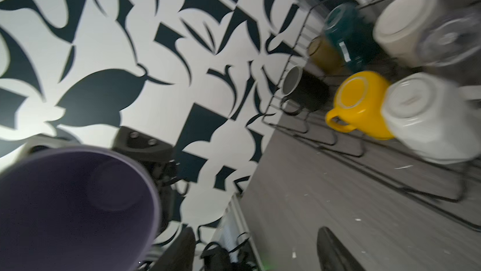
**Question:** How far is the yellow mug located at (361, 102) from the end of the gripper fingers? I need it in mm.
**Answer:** 246 mm

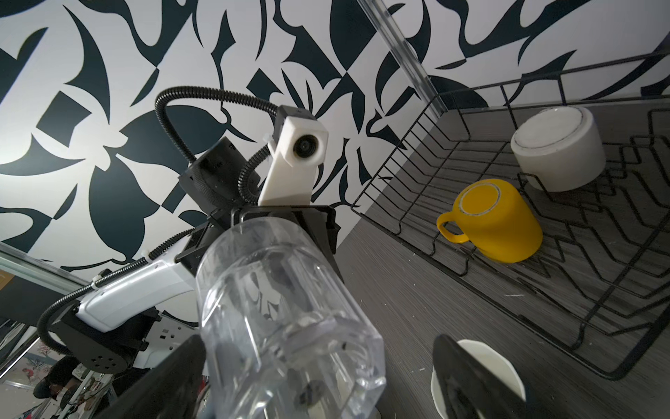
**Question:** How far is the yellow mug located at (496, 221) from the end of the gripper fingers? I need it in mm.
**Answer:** 296 mm

